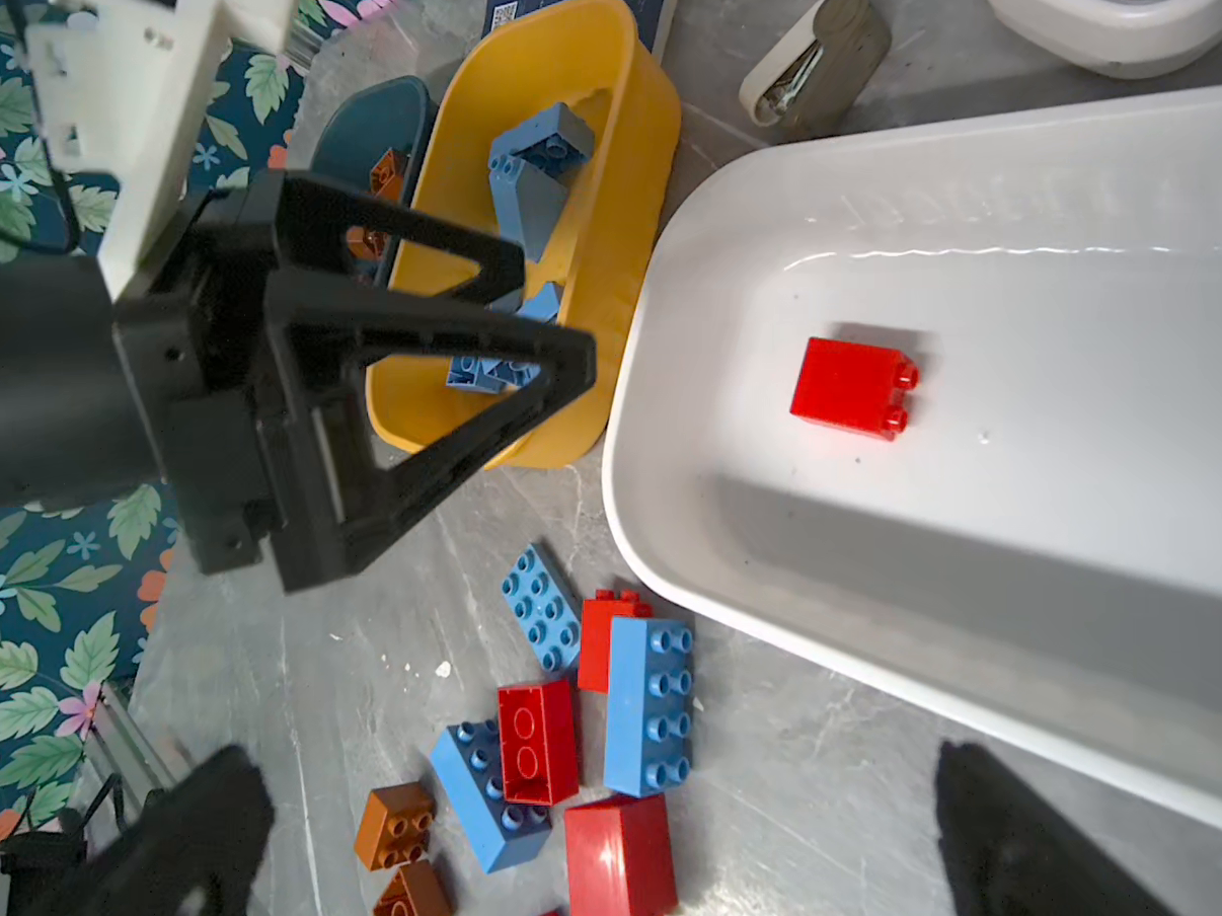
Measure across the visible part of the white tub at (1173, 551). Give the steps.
True size: about 16.6 cm
Edge pixels: (1062, 108), (1062, 761)
Size in pixels = 761 - 108 = 653 px
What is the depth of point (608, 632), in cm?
32.0
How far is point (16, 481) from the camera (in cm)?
15.2
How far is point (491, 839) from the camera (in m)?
0.316
